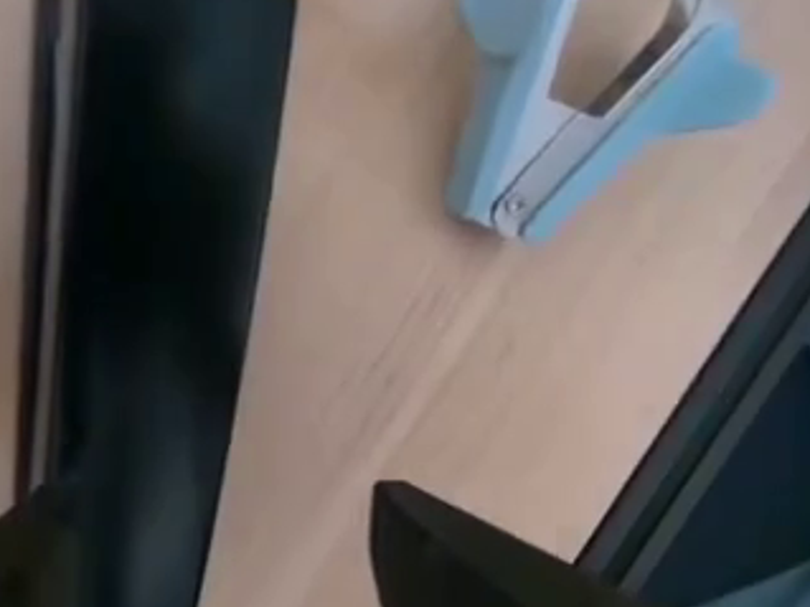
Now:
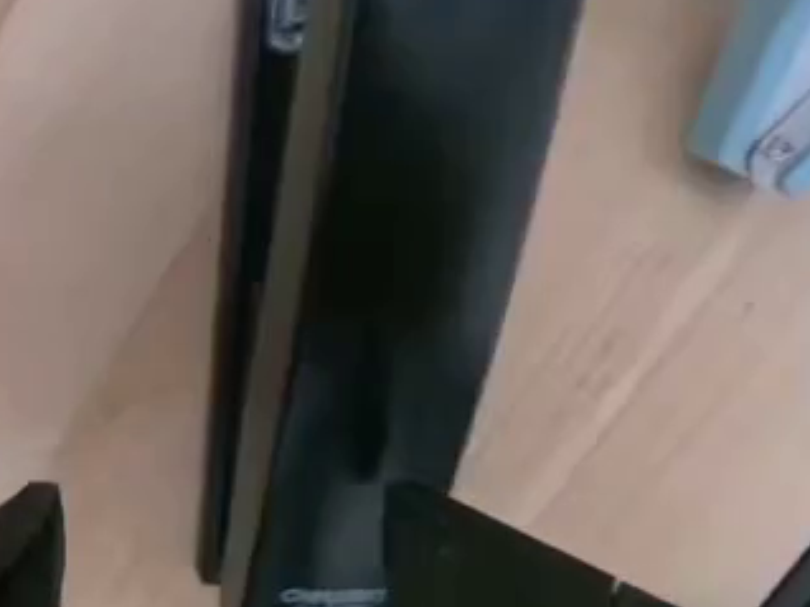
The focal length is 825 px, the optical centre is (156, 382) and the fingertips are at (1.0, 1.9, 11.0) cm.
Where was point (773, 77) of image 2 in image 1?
[503, 144]
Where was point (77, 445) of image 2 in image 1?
out of view
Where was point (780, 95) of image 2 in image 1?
[511, 159]
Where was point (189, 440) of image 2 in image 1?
[1, 478]
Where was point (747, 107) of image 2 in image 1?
[486, 170]
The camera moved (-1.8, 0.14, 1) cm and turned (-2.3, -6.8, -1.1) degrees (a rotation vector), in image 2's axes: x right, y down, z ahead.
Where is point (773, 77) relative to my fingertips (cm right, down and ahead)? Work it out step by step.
Match in image 1: (503, 144)
Lens distortion: small
With the camera's turn undone = (503, 144) rotated by (2.3, 6.8, 1.1) degrees = (636, 100)
Shift in x = 636 - 773 = -137 px
Pixels from centre = 636 - 156 = 480 px
Depth = (focal length * move right - pixels from centre * move ahead) / shift = (825 * (-1.8) - 480 * 1) / (-137) = (-1485 - 480) / (-137) = -1965 / (-137) = 14.3 cm
Right of the camera ≈ 10.9 cm
Down from the camera ≈ -5.4 cm
Offset = (right, down, depth) - fingertips = (10.9, -5.4, 14.3) - (1.0, 1.9, 11.0) = (9.9, -7.3, 3.3) cm
If I closed now, would that point be between the fingertips? no
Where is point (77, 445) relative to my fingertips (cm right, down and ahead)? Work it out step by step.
Match in image 1: out of view, so can't triangulate
Depth by eye ≈ 15.9 cm
Right of the camera = (x - centre x) * depth / focal length = (77 - 156) * 15.9 / 825 = -1.5 cm
Down from the camera = (y - centre y) * depth / focal length = (445 - 382) * 15.9 / 825 = 1.2 cm
Offset = (right, down, depth) - fingertips = (-1.5, 1.2, 15.9) - (1.0, 1.9, 11.0) = (-2.5, -0.7, 4.9) cm
If I closed now, would that point be between the fingertips? no
